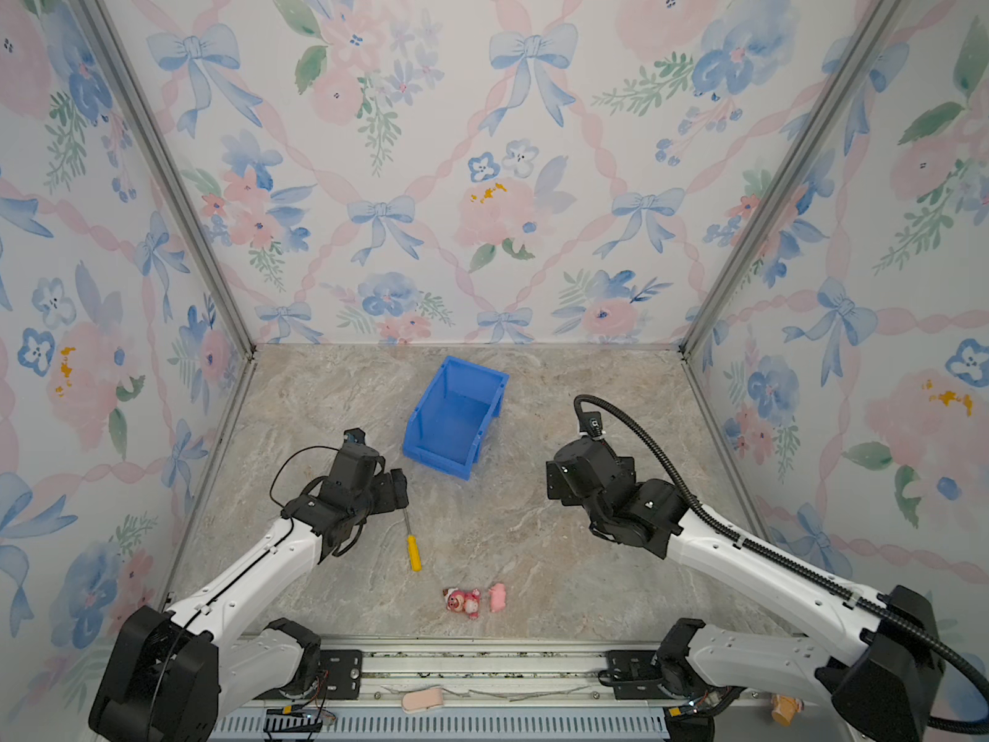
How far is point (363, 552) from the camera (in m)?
0.890
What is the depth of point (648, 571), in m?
0.865
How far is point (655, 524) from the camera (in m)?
0.530
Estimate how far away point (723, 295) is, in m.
1.085
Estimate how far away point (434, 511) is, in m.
0.943
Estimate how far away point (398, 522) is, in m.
0.924
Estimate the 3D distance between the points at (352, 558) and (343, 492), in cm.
29.1
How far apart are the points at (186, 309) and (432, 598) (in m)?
0.791
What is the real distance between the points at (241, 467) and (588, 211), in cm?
92.1
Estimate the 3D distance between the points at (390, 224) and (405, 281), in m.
0.148
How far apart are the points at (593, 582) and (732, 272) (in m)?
0.750
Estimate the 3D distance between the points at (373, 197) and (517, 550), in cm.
76.4
